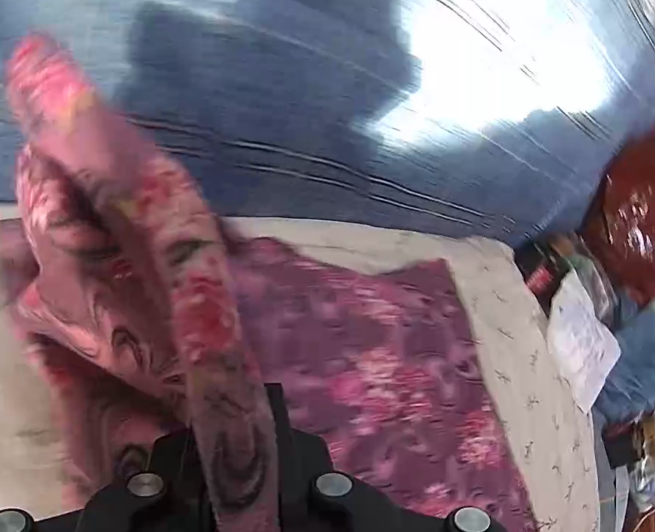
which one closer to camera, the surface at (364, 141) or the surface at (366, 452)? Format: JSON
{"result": "surface at (366, 452)"}

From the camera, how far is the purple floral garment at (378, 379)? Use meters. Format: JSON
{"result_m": 0.266}

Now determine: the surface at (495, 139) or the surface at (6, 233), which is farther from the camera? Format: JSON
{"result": "surface at (495, 139)"}

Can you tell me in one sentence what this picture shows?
A black gripper is handling a pinkish floral fabric above a cream patterned surface, with a purple floral cloth spread out there, a shiny blue sheet behind it, and assorted clutter off to the right.

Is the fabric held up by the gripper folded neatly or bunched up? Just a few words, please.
Bunched up and twisted

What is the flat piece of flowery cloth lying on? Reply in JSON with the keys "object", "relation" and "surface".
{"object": "flat flowery cloth", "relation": "on", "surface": "cream-coloured patterned fabric"}

